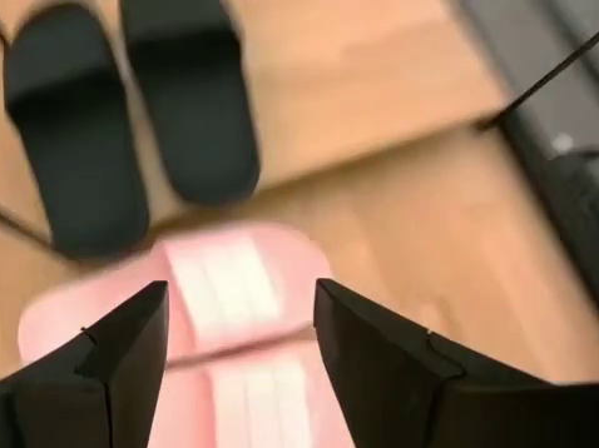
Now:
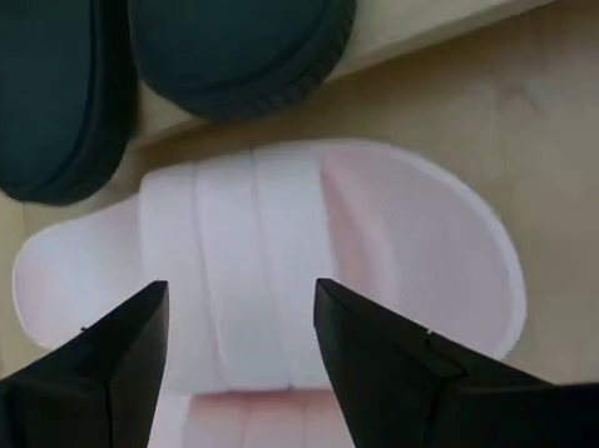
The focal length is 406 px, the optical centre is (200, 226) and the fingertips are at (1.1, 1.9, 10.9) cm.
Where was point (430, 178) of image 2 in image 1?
[301, 249]
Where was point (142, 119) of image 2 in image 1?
[150, 212]
